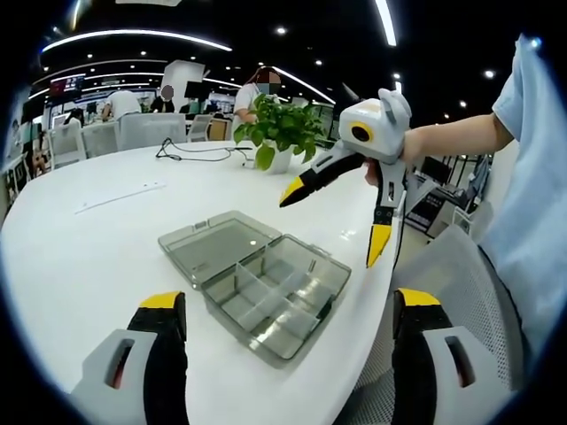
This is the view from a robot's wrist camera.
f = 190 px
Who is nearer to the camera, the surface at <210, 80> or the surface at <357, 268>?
the surface at <357, 268>
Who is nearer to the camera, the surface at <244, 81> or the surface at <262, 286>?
the surface at <262, 286>
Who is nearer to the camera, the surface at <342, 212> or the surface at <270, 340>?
the surface at <270, 340>
